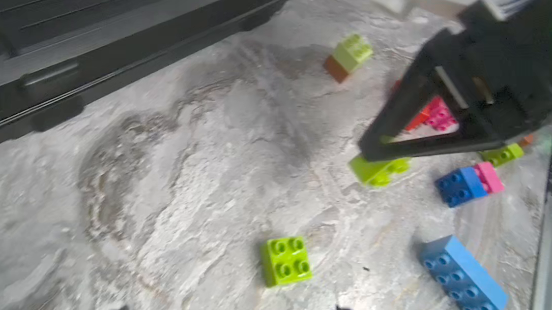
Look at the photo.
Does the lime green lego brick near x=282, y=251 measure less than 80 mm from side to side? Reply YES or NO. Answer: YES
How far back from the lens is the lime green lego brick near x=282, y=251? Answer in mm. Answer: 263 mm from the camera.
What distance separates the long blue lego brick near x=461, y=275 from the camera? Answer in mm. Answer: Depth: 293 mm.
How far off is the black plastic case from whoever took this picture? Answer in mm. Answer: It's roughly 228 mm from the lens.
